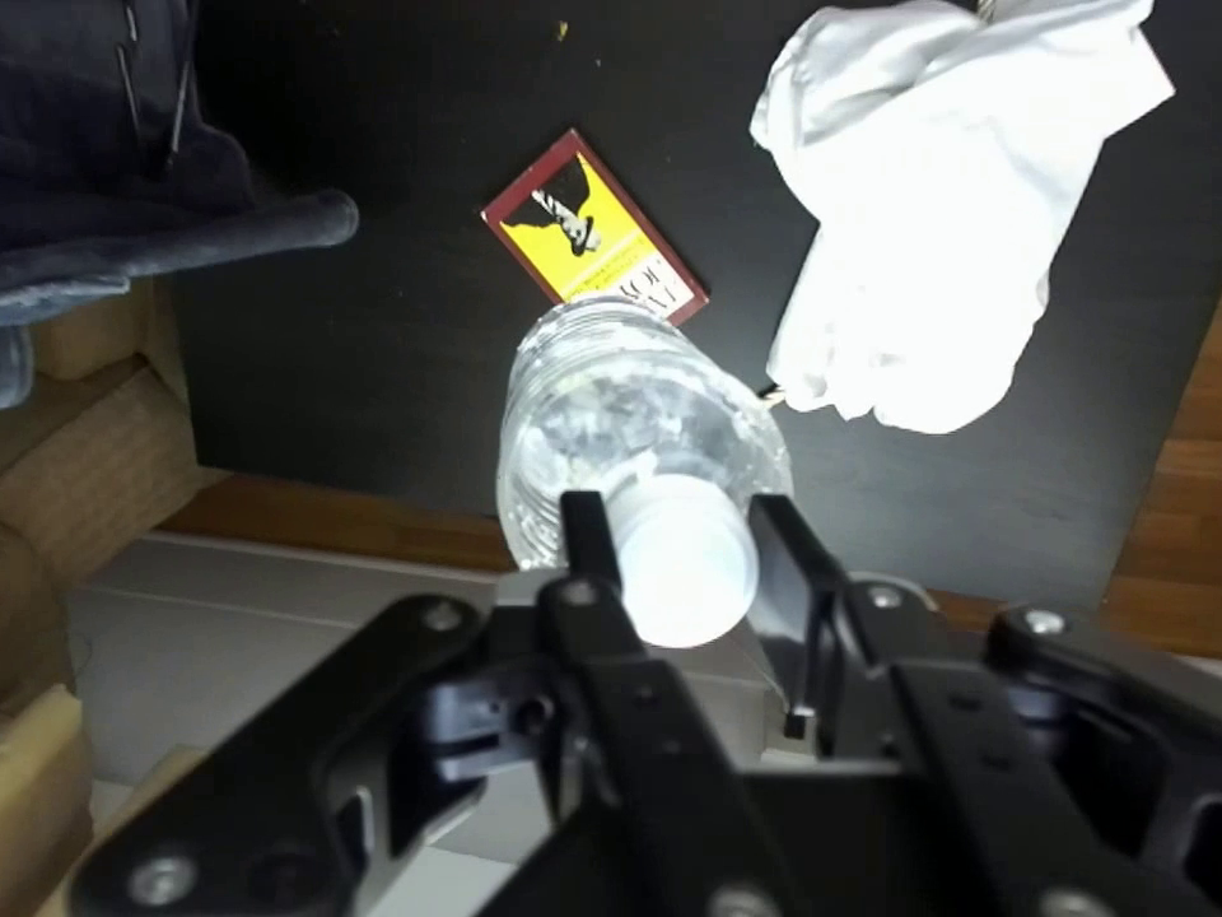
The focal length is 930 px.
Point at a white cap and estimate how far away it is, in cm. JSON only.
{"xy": [686, 575], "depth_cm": 16.5}
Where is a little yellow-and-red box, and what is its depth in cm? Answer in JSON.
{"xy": [595, 222], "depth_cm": 78.4}
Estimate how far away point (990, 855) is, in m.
0.074
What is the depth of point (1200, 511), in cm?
122.6
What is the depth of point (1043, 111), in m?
0.639
